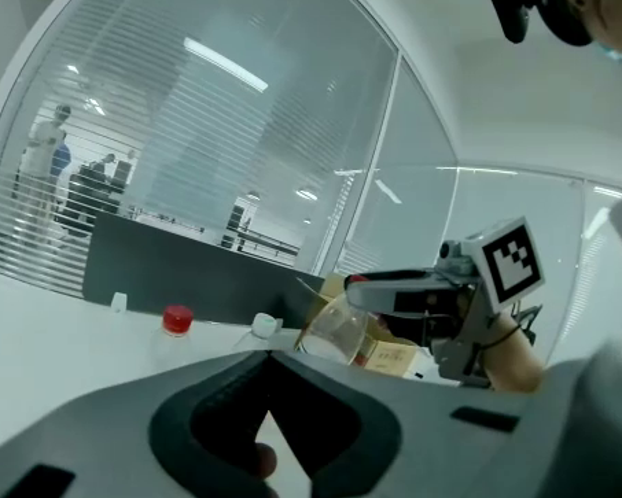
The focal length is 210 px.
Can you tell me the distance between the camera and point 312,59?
0.639 meters

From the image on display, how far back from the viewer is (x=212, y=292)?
56.3 cm

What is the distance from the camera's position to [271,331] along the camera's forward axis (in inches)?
10.83

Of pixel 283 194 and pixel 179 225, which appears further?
pixel 283 194

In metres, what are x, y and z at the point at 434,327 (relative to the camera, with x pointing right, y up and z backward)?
(0.137, -0.084, -0.212)

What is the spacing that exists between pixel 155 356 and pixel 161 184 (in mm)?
486

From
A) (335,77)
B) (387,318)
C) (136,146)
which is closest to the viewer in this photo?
(387,318)

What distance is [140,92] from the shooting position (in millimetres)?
348

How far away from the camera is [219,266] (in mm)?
558

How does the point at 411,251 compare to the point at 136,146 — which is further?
the point at 411,251

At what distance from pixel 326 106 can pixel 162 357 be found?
0.913 m

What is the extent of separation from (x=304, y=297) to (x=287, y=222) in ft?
0.984

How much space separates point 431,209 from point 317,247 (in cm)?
112.6

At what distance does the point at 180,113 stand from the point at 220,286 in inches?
20.69

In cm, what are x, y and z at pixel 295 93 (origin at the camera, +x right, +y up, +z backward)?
(-3.2, 55.5, -64.1)

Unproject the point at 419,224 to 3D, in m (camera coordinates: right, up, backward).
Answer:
(0.759, 0.168, -1.414)

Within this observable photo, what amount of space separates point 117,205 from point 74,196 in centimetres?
12.0

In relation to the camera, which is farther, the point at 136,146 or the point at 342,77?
the point at 342,77

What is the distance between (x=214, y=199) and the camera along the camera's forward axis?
1.882 ft

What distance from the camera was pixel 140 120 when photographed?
1.225ft

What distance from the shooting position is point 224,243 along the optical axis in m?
0.629

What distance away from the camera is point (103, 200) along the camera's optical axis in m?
0.362

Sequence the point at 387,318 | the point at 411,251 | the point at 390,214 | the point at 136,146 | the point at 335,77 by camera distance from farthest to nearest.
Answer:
the point at 411,251 → the point at 390,214 → the point at 335,77 → the point at 136,146 → the point at 387,318
